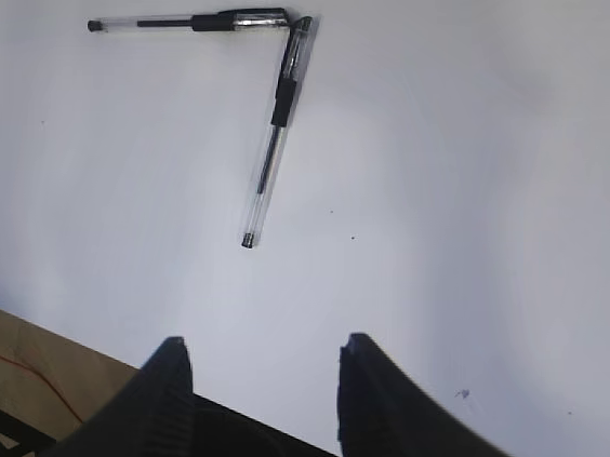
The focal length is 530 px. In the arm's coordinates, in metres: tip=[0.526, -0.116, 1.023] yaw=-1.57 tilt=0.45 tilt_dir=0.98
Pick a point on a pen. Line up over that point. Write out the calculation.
Pen: pixel (238, 18)
Where the gripper would land: (391, 217)
Offset right in the picture ~ -0.103 m
Offset up in the picture ~ 0.124 m
Picture right, in the arm's axes = (cos(yaw), sin(yaw)) = (cos(-1.57), sin(-1.57)) = (0.001, -1.000)
Picture up, in the arm's axes = (-sin(yaw), cos(yaw)) = (1.000, 0.001)
Move = offset right * picture right + offset up * picture up = -0.103 * (0.001, -1.000) + 0.124 * (1.000, 0.001) = (0.124, 0.103) m
Goal = tip + move = (0.526, -0.116) + (0.124, 0.103) = (0.650, -0.013) m
Length of the move = sqrt(0.124**2 + 0.103**2) = 0.161 m
Lined up before the move (within 0.02 m)? 0.161 >= 0.02, so no
